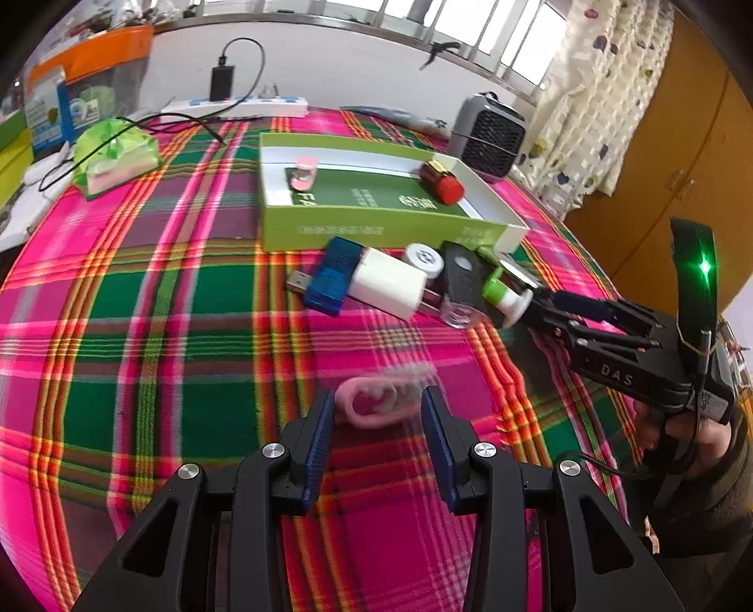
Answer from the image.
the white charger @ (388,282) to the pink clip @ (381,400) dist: 6.6 cm
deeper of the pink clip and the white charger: The white charger
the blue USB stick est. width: 2.2 cm
